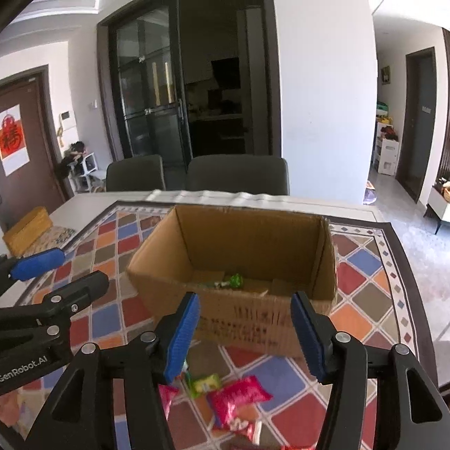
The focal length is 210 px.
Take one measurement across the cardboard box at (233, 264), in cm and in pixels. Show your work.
True size ≈ 19.2 cm
Edges: (224, 345), (240, 208)
Size in pixels = √((240 − 224)² + (345 − 208)²) = 138 px
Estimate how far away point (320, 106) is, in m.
1.031
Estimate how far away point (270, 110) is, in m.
1.152
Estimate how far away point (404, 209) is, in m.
1.928
